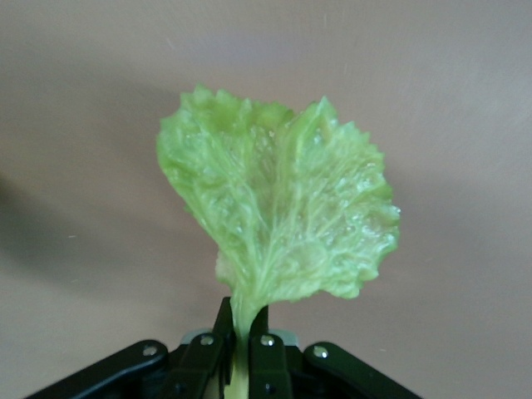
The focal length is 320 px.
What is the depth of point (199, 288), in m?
0.209
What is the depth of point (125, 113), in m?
0.175
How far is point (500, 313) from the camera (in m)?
0.209
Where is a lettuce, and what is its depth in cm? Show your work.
Location: (285, 187)
Edge pixels: (217, 243), (391, 192)
Size in the image = √((391 − 217)² + (243 − 192)²) = 181 px
True size ≈ 7.6 cm
Distance = focal length × true size / size in the image = 320 × 7.6 / 181 = 13.4 cm
